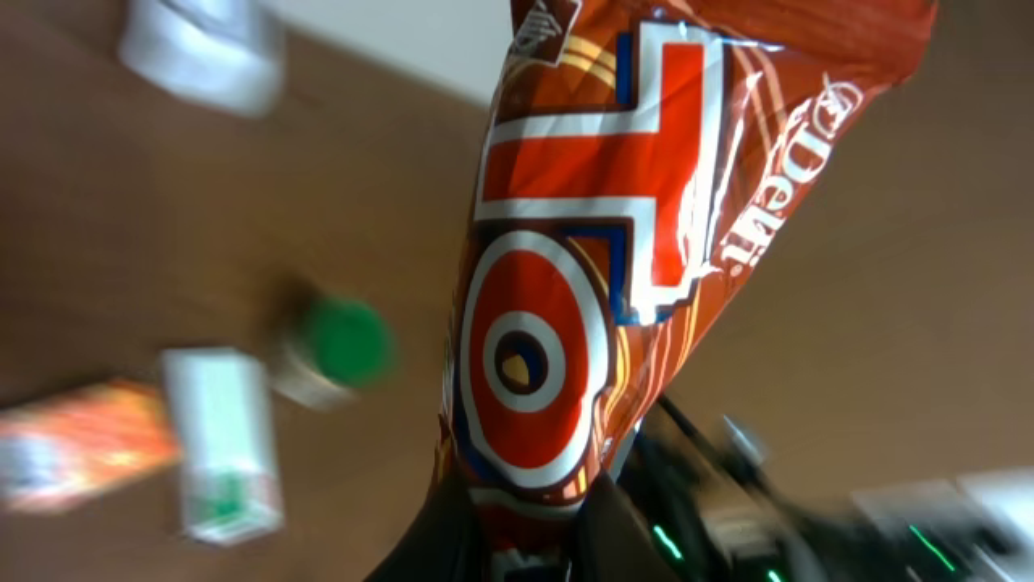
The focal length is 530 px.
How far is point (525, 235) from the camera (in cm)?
7.3
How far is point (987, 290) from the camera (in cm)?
75.8
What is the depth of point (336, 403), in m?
0.477
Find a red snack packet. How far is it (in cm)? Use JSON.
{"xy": [676, 107], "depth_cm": 7.7}
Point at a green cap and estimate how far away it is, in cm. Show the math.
Pixel: (346, 337)
Opposite edges: (311, 307), (380, 375)
Apparent size = √((380 − 311)² + (375 − 307)²) = 97 px
Real size ≈ 7.6 cm
Depth = focal length × real size / apparent size = 530 × 7.6 / 97 = 41.5 cm
